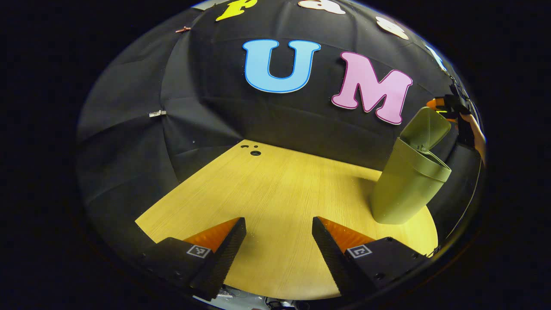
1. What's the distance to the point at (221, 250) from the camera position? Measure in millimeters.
around 80mm
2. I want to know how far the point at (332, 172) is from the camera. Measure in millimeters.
around 614mm
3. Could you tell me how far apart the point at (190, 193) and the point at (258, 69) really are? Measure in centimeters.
around 63.3cm
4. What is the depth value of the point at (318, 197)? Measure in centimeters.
around 45.9cm
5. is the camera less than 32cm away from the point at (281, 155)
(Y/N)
N
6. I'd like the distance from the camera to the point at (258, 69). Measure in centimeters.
around 48.8cm
